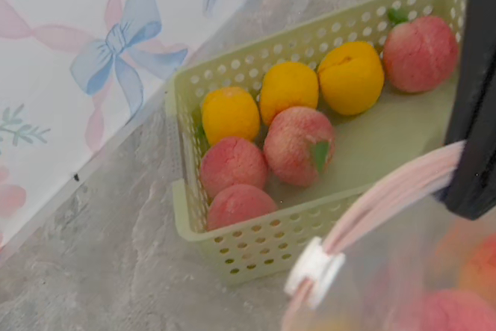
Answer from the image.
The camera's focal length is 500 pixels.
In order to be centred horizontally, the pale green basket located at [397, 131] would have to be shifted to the left.
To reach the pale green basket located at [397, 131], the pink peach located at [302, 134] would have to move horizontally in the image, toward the right.
